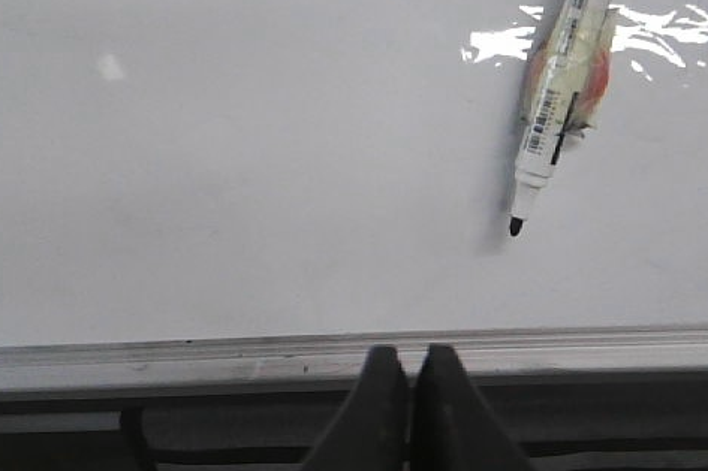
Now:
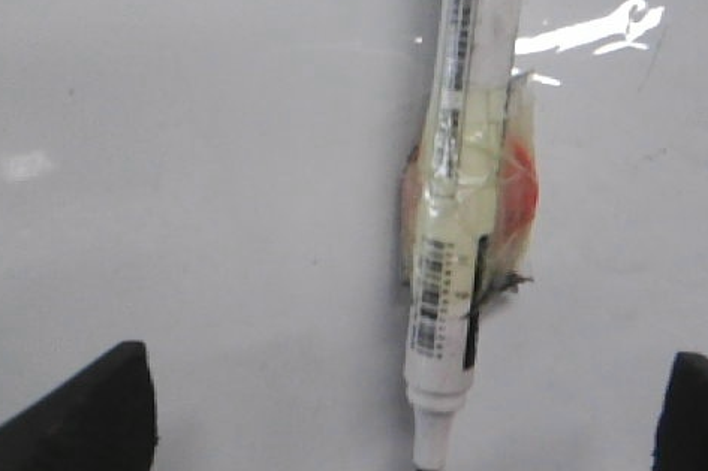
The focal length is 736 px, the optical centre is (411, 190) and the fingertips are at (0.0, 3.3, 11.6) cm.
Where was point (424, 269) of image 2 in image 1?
[540, 105]
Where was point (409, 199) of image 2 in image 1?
[535, 69]
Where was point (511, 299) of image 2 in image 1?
[579, 143]
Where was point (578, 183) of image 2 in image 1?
[631, 82]
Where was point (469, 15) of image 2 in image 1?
out of view
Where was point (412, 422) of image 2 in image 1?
[512, 194]
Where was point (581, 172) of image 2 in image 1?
[634, 76]
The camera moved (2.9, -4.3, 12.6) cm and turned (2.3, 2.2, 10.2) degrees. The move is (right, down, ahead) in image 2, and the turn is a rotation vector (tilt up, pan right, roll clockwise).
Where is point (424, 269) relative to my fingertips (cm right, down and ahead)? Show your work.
In image 1: (540, 105)
Lens distortion: small
Corrected for the turn = (540, 105) rotated by (-2.3, -2.2, -10.2) degrees = (496, 116)
Shift in y = 116 − 269 = -153 px
Pixels from centre = 116 − 190 = -74 px
Depth = (focal length × move down − pixels from centre × move ahead) / shift = (736 × (-4.3) − (-74) × 12.6) / (-153) = (-3164.8 − (-932.4)) / (-153) = -2232.4 / (-153) = 14.6 cm
Right of the camera = (x − centre x) × depth / focal length = (424 − 411) × 14.6 / 736 = 0.3 cm
Down from the camera = (y − centre y) × depth / focal length = (269 − 190) × 14.6 / 736 = 1.6 cm
Offset = (right, down, depth) − fingertips = (0.3, 1.6, 14.6) − (0.0, 3.3, 11.6) = (0.3, -1.7, 3.0) cm
Between the fingers? no
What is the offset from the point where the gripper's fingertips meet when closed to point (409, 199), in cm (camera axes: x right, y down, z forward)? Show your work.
In image 1: (535, 69)
Lens distortion: small
Corrected for the turn = (535, 69) rotated by (-2.3, -2.2, -10.2) degrees = (485, 82)
Shift in y = 82 − 199 = -117 px
Pixels from centre = 82 − 190 = -108 px
Depth = (focal length × move down − pixels from centre × move ahead) / shift = (736 × (-4.3) − (-108) × 12.6) / (-117) = (-3164.8 − (-1360.8)) / (-117) = -1804 / (-117) = 15.4 cm
Right of the camera = (x − centre x) × depth / focal length = (409 − 411) × 15.4 / 736 = 0.0 cm
Down from the camera = (y − centre y) × depth / focal length = (199 − 190) × 15.4 / 736 = 0.2 cm
Offset = (right, down, depth) − fingertips = (0.0, 0.2, 15.4) − (0.0, 3.3, 11.6) = (0.0, -3.1, 3.8) cm
Between the fingers? no
